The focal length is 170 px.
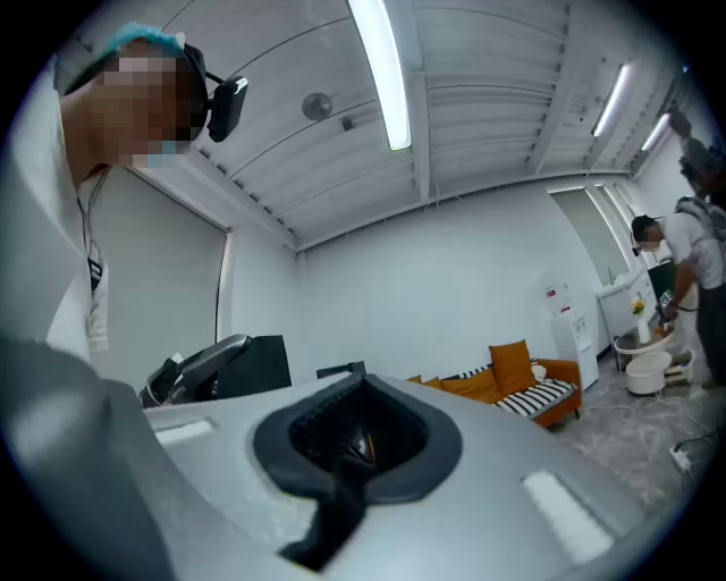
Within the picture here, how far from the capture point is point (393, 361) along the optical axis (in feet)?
6.057

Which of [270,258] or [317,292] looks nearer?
[270,258]

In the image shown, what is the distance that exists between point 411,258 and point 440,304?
695 mm

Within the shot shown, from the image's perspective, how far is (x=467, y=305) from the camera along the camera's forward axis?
177.1cm

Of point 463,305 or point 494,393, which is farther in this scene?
point 463,305

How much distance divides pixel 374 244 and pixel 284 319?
1.549 m

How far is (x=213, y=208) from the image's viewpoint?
1.311 meters

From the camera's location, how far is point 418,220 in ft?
7.384

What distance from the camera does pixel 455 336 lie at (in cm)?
172.2

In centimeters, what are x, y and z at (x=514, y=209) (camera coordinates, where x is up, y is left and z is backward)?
(118.9, -220.5, -186.2)

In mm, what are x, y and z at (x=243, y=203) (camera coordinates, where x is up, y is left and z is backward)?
(953, 1310, -1520)

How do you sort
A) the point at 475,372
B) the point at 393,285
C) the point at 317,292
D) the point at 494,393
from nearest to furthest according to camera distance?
the point at 494,393, the point at 475,372, the point at 393,285, the point at 317,292

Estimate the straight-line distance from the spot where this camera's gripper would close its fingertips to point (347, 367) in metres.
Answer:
1.822

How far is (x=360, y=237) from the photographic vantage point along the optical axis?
96.22 inches

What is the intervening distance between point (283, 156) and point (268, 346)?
195.6 centimetres

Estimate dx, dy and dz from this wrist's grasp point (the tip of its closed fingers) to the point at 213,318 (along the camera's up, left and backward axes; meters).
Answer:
(-0.205, 1.391, -1.180)

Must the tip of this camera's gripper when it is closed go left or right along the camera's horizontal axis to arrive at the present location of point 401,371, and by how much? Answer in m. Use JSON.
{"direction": "right", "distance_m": 0.431}

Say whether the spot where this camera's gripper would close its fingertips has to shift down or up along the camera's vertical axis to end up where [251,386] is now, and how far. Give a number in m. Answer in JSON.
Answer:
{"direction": "down", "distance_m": 0.048}

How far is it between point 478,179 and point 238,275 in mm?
3223

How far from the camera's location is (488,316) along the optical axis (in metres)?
1.667

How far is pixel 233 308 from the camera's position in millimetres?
1287

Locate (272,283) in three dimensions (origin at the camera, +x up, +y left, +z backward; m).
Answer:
(0.092, 1.086, -1.910)

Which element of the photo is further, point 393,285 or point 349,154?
point 393,285

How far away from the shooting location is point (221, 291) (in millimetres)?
1376

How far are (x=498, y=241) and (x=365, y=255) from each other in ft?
5.916

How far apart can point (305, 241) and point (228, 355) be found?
2574 millimetres

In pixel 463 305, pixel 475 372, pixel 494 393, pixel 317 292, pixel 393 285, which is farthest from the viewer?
pixel 317 292
